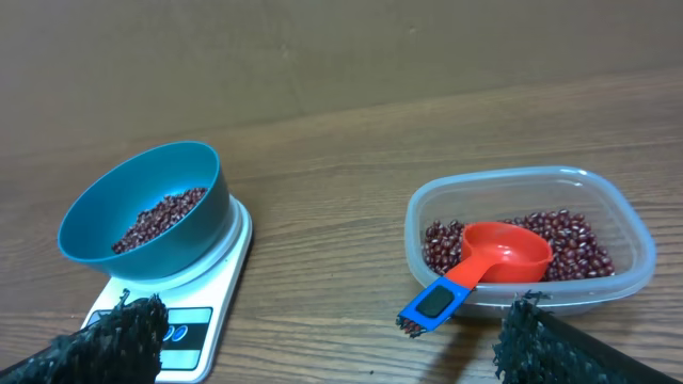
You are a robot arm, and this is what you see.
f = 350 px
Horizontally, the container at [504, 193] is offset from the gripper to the right.
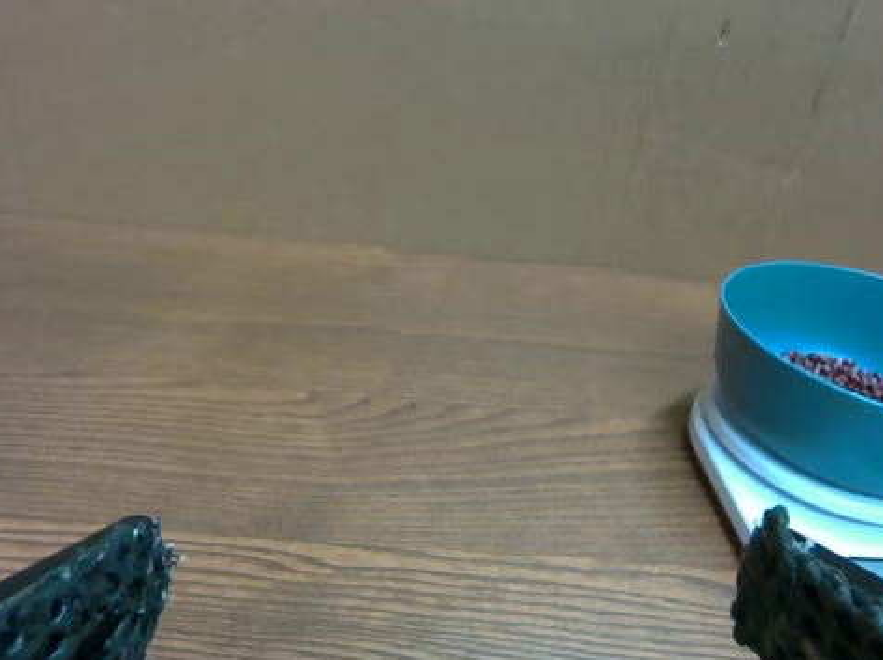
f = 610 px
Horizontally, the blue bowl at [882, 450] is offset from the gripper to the right.
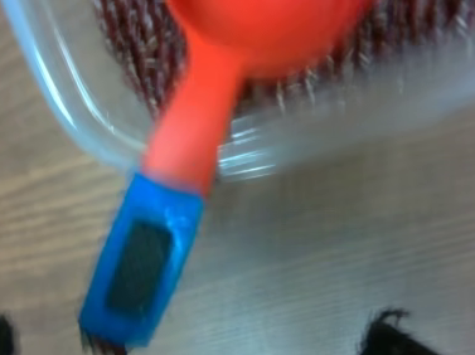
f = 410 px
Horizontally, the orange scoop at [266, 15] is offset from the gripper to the right.
